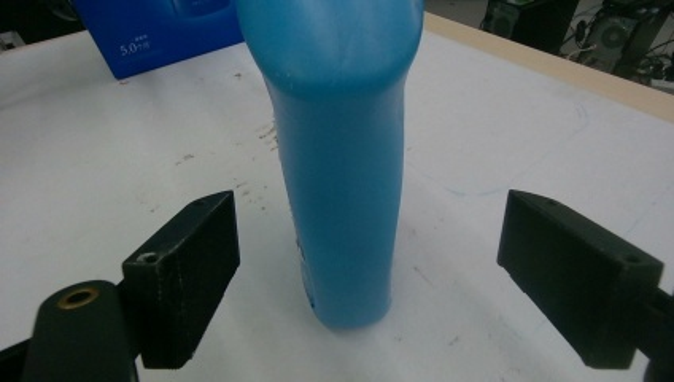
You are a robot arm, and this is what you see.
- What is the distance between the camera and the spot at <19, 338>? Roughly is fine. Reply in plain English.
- Seen from the camera, the spot at <19, 338> lies at a depth of 7 inches.
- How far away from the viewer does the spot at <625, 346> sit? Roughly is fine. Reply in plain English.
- Measured from the camera, the spot at <625, 346> is 3 inches away.
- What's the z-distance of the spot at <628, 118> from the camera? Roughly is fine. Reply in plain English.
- The camera's distance to the spot at <628, 118> comes out to 11 inches.
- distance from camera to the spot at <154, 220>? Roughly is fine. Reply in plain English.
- From the lens, the spot at <154, 220> is about 10 inches away.
